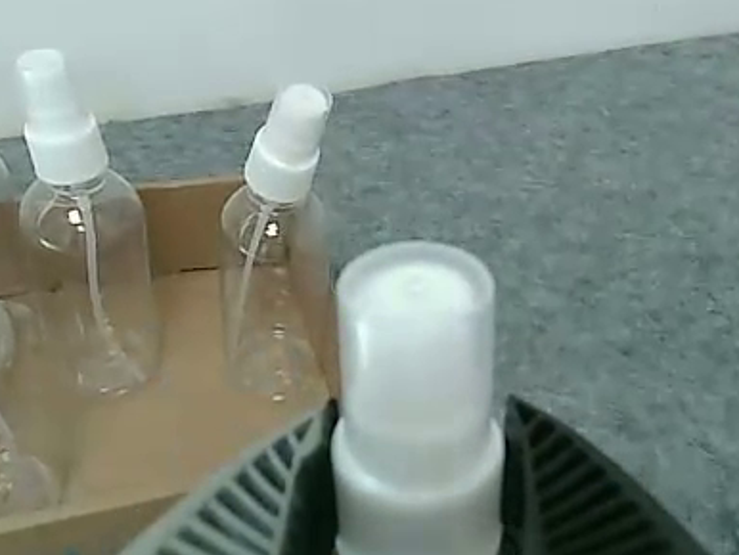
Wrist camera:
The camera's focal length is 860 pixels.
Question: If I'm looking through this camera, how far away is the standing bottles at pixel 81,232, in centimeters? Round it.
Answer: Approximately 34 centimeters

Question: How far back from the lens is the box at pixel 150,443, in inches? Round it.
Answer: Approximately 14 inches

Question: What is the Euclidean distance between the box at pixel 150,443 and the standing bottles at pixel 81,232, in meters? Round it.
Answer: Approximately 0.09 meters

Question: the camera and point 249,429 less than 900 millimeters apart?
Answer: Yes

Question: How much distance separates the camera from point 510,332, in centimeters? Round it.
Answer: Approximately 42 centimeters

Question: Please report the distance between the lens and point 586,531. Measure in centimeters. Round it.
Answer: Approximately 10 centimeters

